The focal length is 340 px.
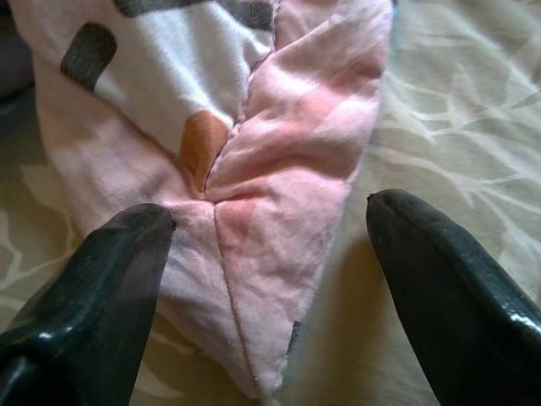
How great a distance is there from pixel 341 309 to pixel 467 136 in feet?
0.249

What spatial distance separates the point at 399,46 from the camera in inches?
5.16

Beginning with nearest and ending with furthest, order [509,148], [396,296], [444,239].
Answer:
[444,239]
[396,296]
[509,148]

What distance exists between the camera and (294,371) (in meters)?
0.097

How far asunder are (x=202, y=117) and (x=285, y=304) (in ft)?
0.191

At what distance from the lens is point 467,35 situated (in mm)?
136

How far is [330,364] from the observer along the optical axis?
9.7 cm

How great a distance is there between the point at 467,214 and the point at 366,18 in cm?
7.2

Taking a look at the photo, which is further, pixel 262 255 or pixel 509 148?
pixel 509 148

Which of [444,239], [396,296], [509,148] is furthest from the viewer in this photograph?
[509,148]

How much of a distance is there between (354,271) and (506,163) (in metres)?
0.065

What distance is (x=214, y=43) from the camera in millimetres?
100

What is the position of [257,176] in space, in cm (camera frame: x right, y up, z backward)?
(-0.3, 0.8, -10.3)

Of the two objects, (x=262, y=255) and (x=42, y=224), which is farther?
(x=42, y=224)

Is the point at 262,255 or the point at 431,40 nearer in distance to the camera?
the point at 262,255

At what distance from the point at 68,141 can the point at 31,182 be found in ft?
0.107

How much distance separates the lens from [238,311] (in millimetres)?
90

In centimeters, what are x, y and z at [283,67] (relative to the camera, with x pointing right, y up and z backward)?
(0.6, 4.3, -10.7)

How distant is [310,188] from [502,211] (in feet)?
0.208

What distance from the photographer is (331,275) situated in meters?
0.106

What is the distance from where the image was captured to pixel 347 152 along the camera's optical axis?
0.327ft

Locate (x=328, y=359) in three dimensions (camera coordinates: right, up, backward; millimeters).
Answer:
(18, -46, -98)

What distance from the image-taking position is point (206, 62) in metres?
0.100
